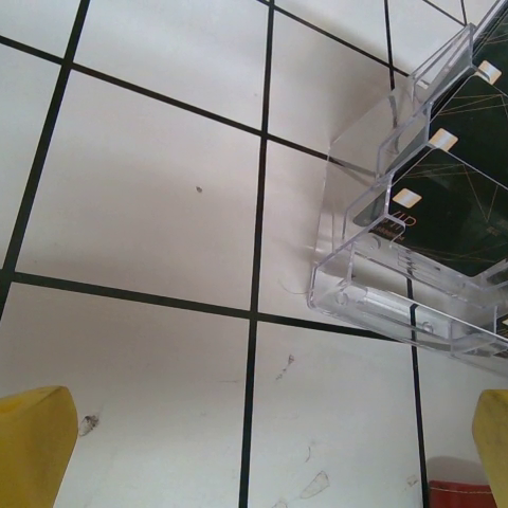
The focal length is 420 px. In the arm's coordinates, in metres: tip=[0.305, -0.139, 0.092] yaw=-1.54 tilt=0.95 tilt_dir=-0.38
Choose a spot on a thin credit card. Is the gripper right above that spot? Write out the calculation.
Thin credit card: pixel (467, 222)
Where the gripper would land: (167, 414)
Gap right in the picture ~ 0.122 m
Gap up in the picture ~ 0.086 m
Picture right, in the arm's axes = (cos(yaw), sin(yaw)) = (cos(-1.54), sin(-1.54)) = (0.031, -1.000)
Picture up, in the arm's axes = (-sin(yaw), cos(yaw)) = (1.000, 0.031)
Move = gap right * picture right + gap up * picture up = 0.122 * (0.031, -1.000) + 0.086 * (1.000, 0.031) = (0.090, -0.119) m
New position = tip + move = (0.305, -0.139) + (0.090, -0.119) = (0.395, -0.258) m
Length of the move = sqrt(0.090**2 + (-0.119)**2) = 0.149 m
Lined up (within 0.02 m)? 0.149 >= 0.02, so no
